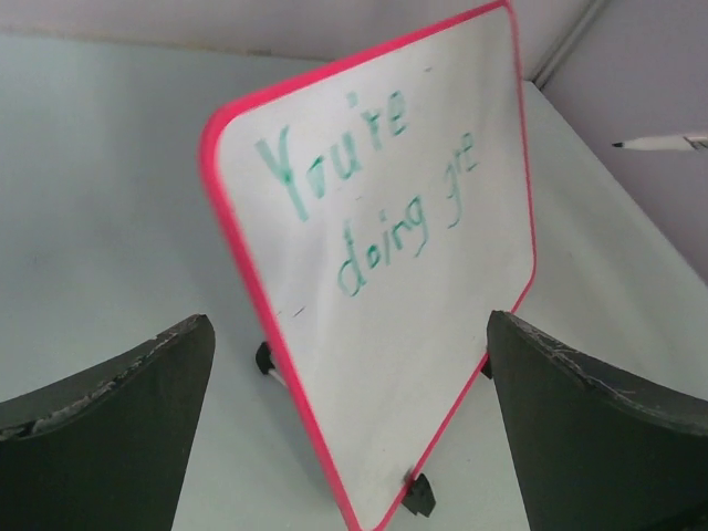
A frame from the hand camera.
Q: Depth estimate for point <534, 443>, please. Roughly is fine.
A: approx. 11 cm
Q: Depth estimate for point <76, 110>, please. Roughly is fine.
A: approx. 44 cm
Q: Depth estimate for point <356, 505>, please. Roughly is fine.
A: approx. 29 cm
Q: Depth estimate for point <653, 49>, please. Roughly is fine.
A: approx. 73 cm
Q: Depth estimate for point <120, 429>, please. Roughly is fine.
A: approx. 9 cm
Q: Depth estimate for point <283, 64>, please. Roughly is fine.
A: approx. 61 cm
